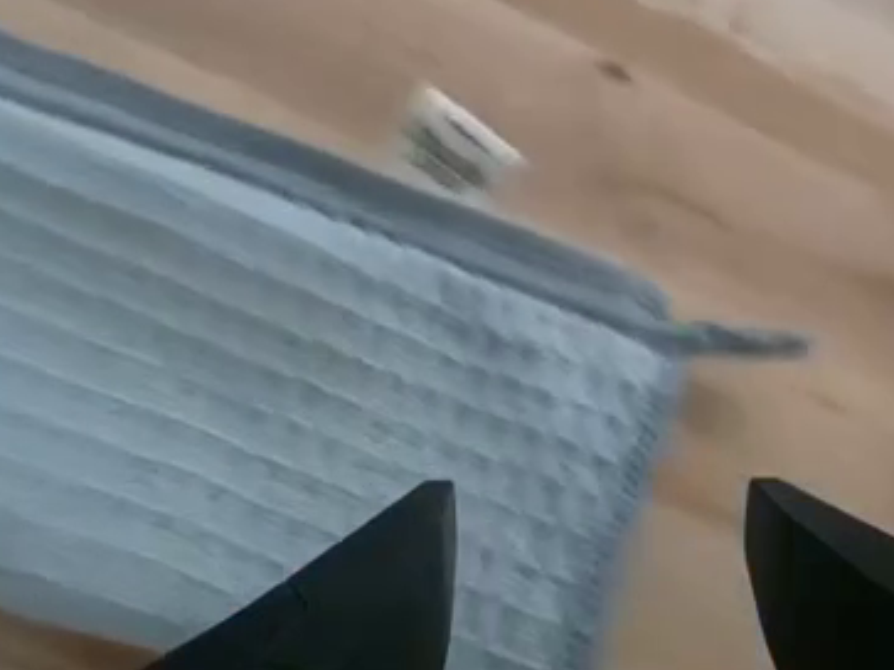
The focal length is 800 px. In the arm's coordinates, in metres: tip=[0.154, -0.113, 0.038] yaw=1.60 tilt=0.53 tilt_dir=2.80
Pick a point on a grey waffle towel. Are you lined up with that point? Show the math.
Grey waffle towel: at (121, 338)
Where the gripper would land: (526, 502)
Error right in the picture ≈ -0.079 m
Error up in the picture ≈ 0.031 m
Picture right, in the arm's axes = (cos(yaw), sin(yaw)) = (cos(1.60), sin(1.60)) = (-0.029, 1.000)
Picture up, in the arm's axes = (-sin(yaw), cos(yaw)) = (-1.000, -0.029)
Move = error right * picture right + error up * picture up = -0.079 * (-0.029, 1.000) + 0.031 * (-1.000, -0.029) = (-0.029, -0.080) m
Goal = tip + move = (0.154, -0.113) + (-0.029, -0.080) = (0.125, -0.193) m
Distance to move = sqrt((-0.029)^2 + (-0.080)^2) = 0.085 m
Lined up (within 0.02 m)? 0.085 >= 0.02, so no
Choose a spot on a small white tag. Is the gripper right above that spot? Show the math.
Small white tag: at (456, 151)
Where the gripper would land: (526, 502)
Error right in the picture ≈ -0.016 m
Error up in the picture ≈ 0.074 m
Picture right, in the arm's axes = (cos(yaw), sin(yaw)) = (cos(1.60), sin(1.60)) = (-0.029, 1.000)
Picture up, in the arm's axes = (-sin(yaw), cos(yaw)) = (-1.000, -0.029)
Move = error right * picture right + error up * picture up = -0.016 * (-0.029, 1.000) + 0.074 * (-1.000, -0.029) = (-0.074, -0.018) m
Goal = tip + move = (0.154, -0.113) + (-0.074, -0.018) = (0.080, -0.131) m
Distance to move = sqrt((-0.074)^2 + (-0.018)^2) = 0.076 m
Lined up (within 0.02 m)? 0.076 >= 0.02, so no
